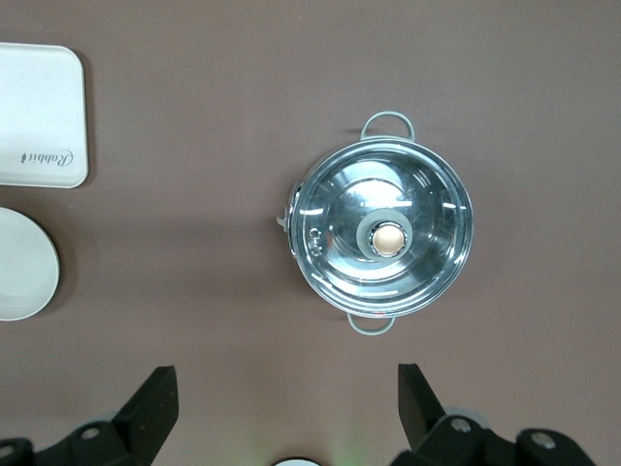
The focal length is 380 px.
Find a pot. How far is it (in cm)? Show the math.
Pixel: (375, 222)
Opposite edges: (312, 287), (449, 166)
Size in the image = √((449 − 312)² + (287 − 166)²) = 183 px
Physical size ≈ 24.0 cm
Depth = focal length × physical size / size in the image = 380 × 24.0 / 183 = 49.8 cm
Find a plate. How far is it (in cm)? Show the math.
Pixel: (29, 257)
Opposite edges: (29, 218), (29, 316)
Size in the image = 316 − 218 = 98 px
Physical size ≈ 17.0 cm
Depth = focal length × physical size / size in the image = 380 × 17.0 / 98 = 65.9 cm
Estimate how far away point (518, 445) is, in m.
0.098
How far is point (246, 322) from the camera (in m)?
0.657
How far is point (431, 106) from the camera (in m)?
0.588
